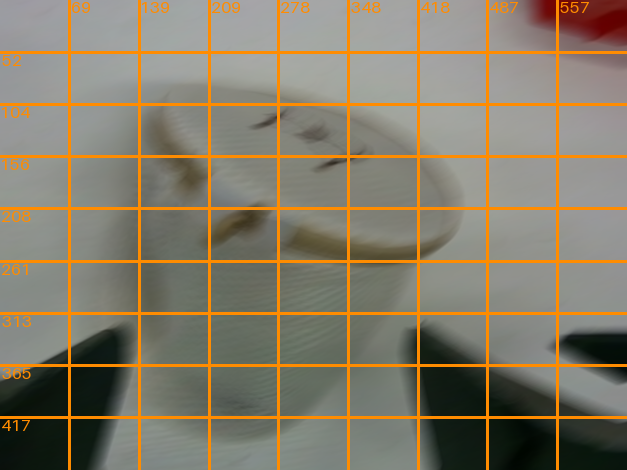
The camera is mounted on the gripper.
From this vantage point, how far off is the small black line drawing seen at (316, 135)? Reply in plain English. Around 0.242 m.
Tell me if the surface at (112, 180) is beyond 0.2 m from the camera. Yes.
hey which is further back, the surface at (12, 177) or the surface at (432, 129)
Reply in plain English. Looks like the surface at (432, 129).
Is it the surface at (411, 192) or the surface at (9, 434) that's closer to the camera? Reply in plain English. The surface at (9, 434), it seems.
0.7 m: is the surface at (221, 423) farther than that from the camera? No.
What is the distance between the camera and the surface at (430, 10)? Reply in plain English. Somewhere near 0.383 m.
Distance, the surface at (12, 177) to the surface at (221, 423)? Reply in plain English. The distance is about 0.184 m.
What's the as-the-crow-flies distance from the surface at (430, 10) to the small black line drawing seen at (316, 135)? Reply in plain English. 0.210 m or so.
